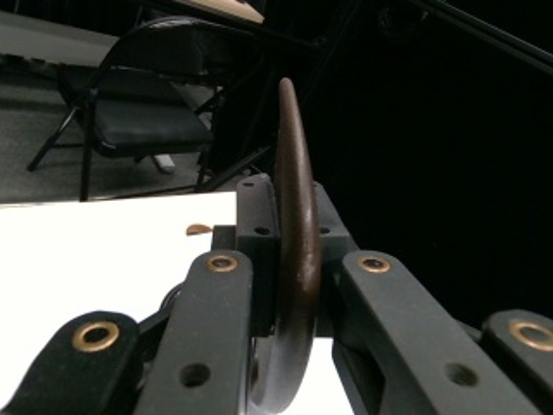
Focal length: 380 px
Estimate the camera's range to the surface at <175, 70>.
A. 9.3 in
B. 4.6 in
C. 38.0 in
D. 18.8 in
C

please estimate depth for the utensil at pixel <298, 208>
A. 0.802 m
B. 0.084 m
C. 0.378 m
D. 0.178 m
B

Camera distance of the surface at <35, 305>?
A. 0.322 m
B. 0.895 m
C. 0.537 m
A

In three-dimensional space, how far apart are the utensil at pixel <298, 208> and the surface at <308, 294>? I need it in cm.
1.9 cm.

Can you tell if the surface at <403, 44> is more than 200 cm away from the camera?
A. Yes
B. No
B

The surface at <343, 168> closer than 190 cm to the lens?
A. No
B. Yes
B

